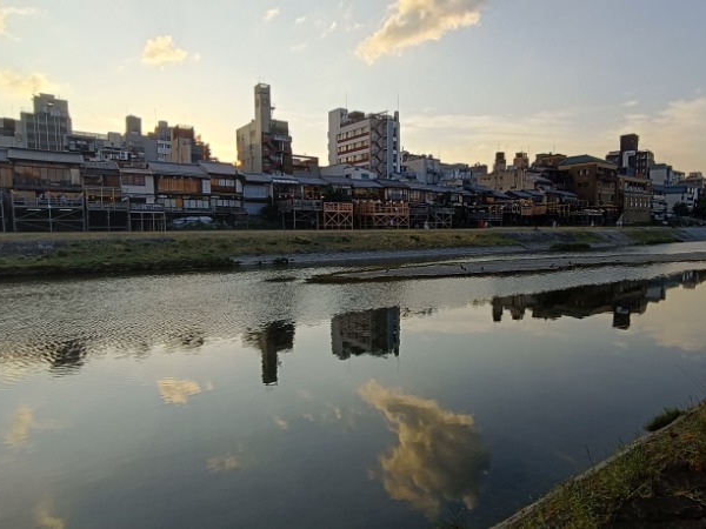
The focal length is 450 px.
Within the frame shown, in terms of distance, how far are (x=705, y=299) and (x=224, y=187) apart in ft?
185

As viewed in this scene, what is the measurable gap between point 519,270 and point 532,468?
1271 inches

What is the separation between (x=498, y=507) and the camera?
22.6ft

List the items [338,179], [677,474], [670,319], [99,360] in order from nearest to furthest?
[677,474] → [99,360] → [670,319] → [338,179]

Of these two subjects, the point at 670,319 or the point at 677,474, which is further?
the point at 670,319

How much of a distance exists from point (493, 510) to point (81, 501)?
674 centimetres

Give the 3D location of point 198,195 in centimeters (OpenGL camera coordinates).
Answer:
(-2008, 905, -6215)

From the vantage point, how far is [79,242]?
4029cm

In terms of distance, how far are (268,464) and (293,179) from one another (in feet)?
214

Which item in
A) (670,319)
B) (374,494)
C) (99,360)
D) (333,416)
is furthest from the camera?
(670,319)

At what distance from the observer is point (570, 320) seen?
2031 centimetres

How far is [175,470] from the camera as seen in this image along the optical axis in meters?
8.83

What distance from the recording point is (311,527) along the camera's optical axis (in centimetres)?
686

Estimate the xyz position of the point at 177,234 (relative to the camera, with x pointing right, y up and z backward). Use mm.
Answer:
(-17374, 3002, -47482)

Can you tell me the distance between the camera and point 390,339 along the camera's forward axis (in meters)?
18.1

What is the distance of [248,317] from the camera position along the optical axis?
21.9 m

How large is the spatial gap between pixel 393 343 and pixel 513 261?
1217 inches

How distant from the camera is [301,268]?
40445 mm

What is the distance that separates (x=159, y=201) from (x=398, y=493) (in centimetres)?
5901

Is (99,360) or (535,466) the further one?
(99,360)

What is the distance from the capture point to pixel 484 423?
9929mm

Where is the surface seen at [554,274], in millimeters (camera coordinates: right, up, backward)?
(16664, -824, -35974)

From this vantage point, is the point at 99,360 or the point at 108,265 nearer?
the point at 99,360
